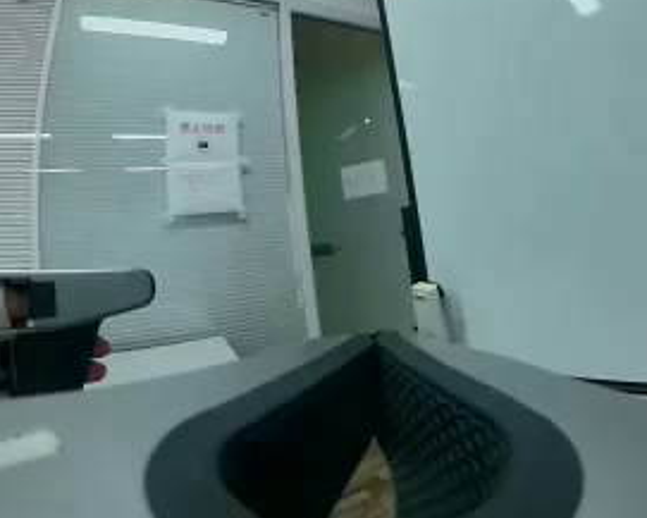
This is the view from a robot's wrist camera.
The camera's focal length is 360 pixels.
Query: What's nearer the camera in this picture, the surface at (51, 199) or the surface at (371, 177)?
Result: surface at (51, 199)
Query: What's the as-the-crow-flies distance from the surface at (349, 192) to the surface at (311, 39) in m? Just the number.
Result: 0.92
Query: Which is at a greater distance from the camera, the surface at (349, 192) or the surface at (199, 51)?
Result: surface at (349, 192)
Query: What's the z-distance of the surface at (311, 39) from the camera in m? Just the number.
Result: 1.82
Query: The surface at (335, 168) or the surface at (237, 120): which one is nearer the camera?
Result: surface at (237, 120)
